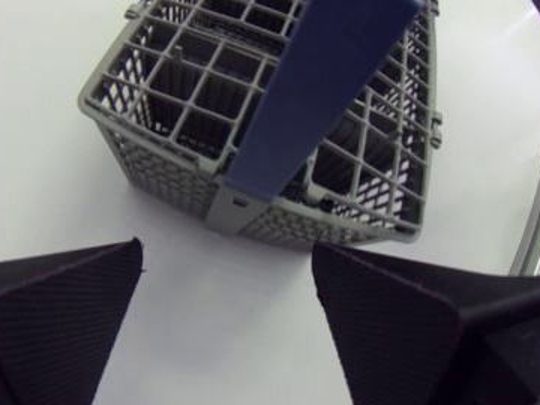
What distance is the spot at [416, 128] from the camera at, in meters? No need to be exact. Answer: 0.15
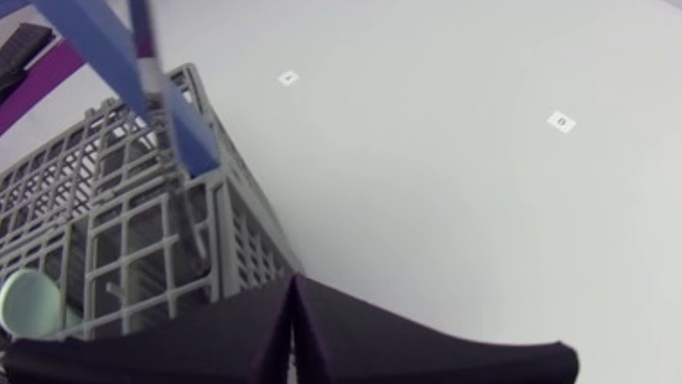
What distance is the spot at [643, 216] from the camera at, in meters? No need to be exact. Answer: 0.20
